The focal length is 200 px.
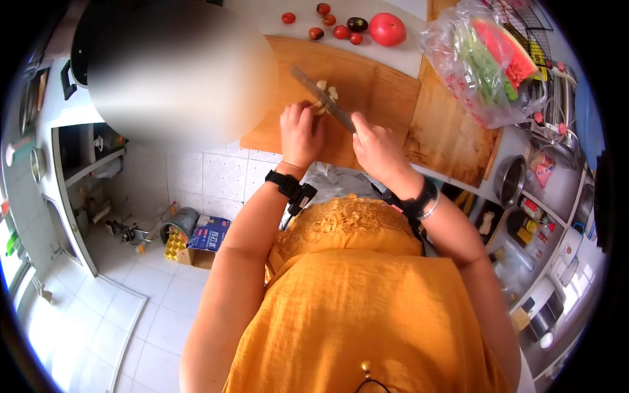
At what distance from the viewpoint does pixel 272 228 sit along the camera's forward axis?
0.35 metres

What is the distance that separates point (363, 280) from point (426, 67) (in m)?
0.47

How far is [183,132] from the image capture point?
3.403ft

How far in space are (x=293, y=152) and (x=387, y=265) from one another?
0.24m

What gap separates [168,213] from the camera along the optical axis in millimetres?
1181

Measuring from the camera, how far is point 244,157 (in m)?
1.15

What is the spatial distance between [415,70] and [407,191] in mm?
308

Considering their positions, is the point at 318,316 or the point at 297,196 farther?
the point at 297,196

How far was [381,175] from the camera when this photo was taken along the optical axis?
28.0cm

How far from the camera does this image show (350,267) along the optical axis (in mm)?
200

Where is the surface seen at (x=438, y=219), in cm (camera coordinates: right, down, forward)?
(20.4, 2.7, 25.4)

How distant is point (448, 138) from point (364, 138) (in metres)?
0.33

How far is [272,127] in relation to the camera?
1.279 feet

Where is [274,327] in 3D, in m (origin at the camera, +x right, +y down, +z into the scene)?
(-0.027, 0.115, 0.157)

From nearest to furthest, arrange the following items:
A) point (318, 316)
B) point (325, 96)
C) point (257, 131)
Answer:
point (318, 316)
point (325, 96)
point (257, 131)

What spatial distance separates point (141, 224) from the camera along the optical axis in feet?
3.40

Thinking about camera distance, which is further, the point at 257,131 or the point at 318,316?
the point at 257,131

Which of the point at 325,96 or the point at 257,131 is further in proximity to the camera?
the point at 257,131

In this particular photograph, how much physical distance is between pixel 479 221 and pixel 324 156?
0.79m

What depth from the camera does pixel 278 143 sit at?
39.3 centimetres

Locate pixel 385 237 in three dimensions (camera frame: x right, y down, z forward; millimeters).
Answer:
(127, 54, 289)

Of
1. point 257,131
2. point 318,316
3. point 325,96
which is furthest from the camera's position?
point 257,131

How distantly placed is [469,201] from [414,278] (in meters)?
1.17
